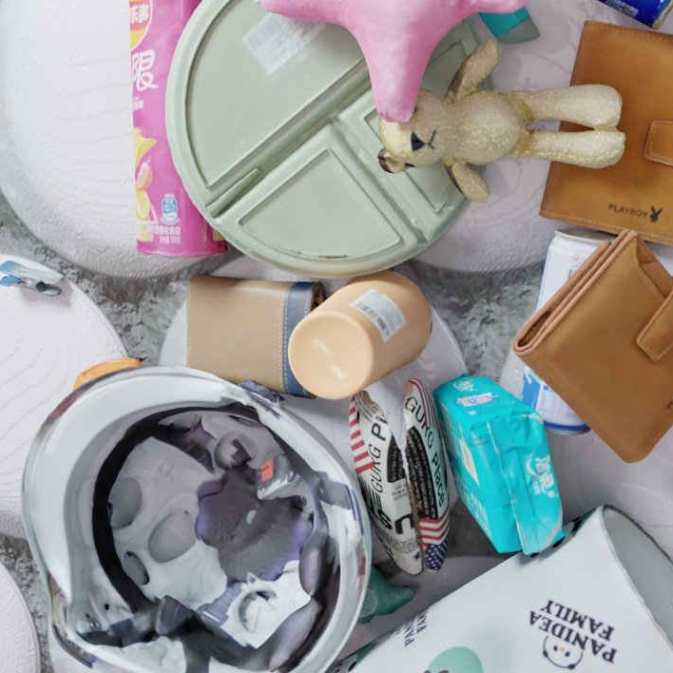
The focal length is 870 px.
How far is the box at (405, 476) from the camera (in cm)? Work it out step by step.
Edge pixels: (384, 382), (416, 575)
True size ≈ 14.1 cm
Size in the image = √((416 − 384)² + (575 − 382)²) = 196 px
Depth = focal length × true size / size in the image = 870 × 14.1 / 196 = 62.6 cm
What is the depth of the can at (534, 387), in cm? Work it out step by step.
Edge pixels: (579, 229), (550, 429)
True size ≈ 13.9 cm
Size in the image = √((579 − 550)² + (429 − 229)²) = 202 px
Depth = focal length × true size / size in the image = 870 × 13.9 / 202 = 59.9 cm
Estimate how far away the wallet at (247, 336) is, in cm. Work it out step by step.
Edge pixels: (186, 297), (325, 297)
True size ≈ 10.8 cm
Size in the image = 325 − 186 = 139 px
Depth = focal length × true size / size in the image = 870 × 10.8 / 139 = 67.6 cm
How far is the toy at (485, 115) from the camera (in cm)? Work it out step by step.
Edge pixels: (418, 92), (618, 161)
True size ≈ 13.5 cm
Size in the image = √((618 − 418)² + (161 − 92)²) = 212 px
Depth = focal length × true size / size in the image = 870 × 13.5 / 212 = 55.4 cm
